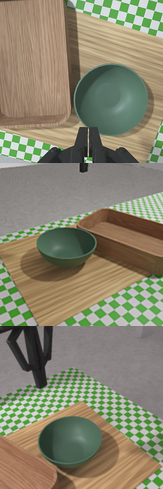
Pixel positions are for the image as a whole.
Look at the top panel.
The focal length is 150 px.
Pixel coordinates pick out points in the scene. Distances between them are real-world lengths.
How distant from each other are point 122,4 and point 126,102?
0.226m

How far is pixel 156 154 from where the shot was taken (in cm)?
38.5

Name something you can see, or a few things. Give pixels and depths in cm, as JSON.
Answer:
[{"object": "bowl", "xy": [111, 99], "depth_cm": 36.7}, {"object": "bin", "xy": [25, 63], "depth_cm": 36.9}]

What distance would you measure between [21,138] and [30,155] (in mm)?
51

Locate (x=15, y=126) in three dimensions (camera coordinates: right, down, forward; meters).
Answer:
(-0.139, 0.095, 0.333)

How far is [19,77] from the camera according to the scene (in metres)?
0.374

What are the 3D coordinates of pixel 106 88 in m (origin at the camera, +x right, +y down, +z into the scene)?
(0.061, 0.017, 0.365)

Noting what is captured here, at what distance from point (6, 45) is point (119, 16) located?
270 millimetres

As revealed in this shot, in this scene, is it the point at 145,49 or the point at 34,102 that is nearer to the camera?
the point at 145,49

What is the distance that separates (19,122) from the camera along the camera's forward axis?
1.134ft

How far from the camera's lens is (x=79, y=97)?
342 mm

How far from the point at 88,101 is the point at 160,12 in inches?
10.34

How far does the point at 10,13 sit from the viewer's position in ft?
1.172

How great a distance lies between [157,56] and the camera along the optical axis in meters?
0.353

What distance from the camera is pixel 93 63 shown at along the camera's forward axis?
0.363m

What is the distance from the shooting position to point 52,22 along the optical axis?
0.354 metres
